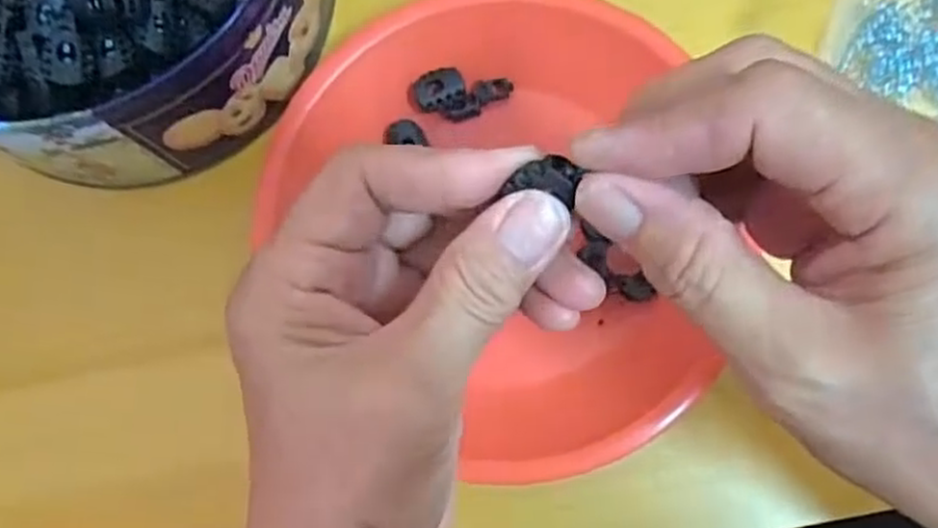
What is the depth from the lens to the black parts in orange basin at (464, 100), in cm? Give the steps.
Edges: (416, 79), (509, 97)
Physical size across the line of sight: about 4.1 cm
Apparent size = sqrt((509 - 416)^2 + (97 - 79)^2) = 95 px
Focal length: about 760 px
Depth = focal length * physical size / apparent size = 760 * 4.1 / 95 = 32.8 cm
